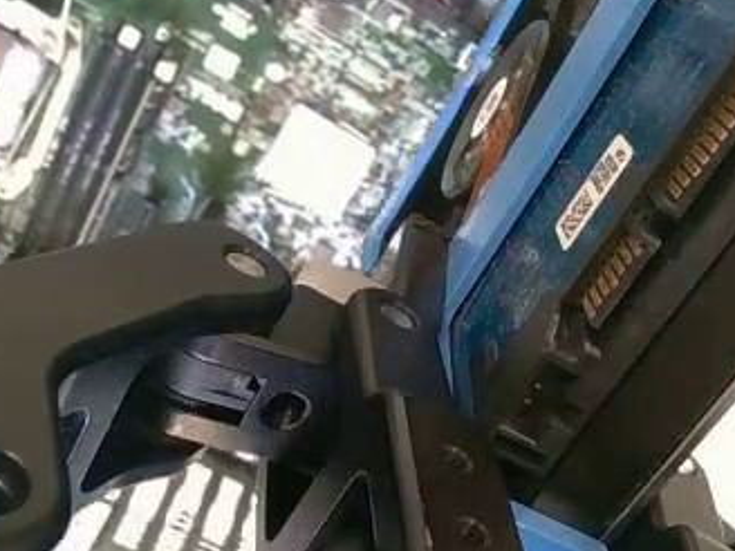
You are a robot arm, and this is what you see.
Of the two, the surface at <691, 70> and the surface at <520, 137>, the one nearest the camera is the surface at <691, 70>.
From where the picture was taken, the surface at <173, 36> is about 44.3 cm away.
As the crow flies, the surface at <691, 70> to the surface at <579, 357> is 3.5 cm.
